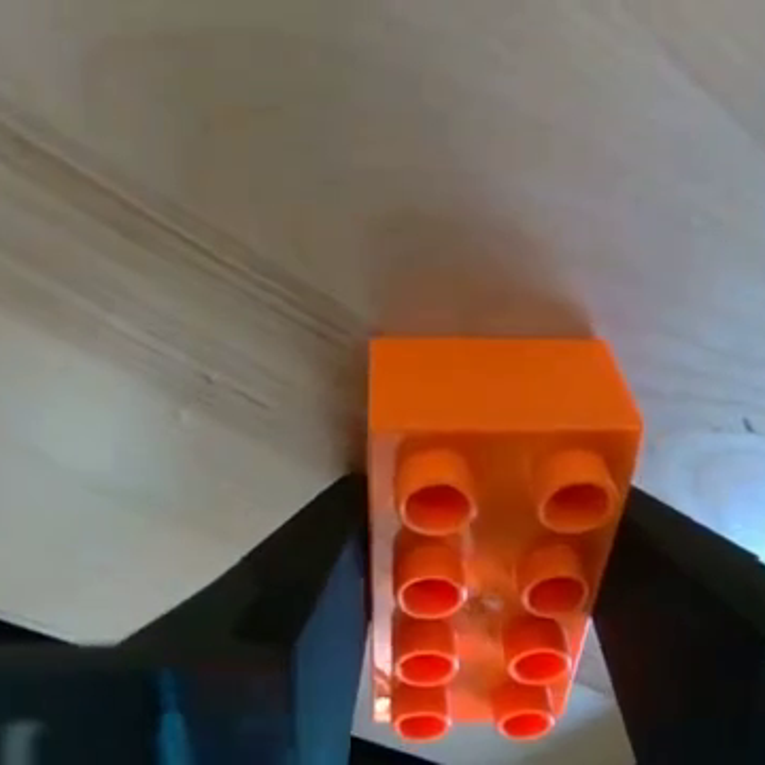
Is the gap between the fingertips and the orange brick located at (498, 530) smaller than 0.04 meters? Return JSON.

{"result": true}

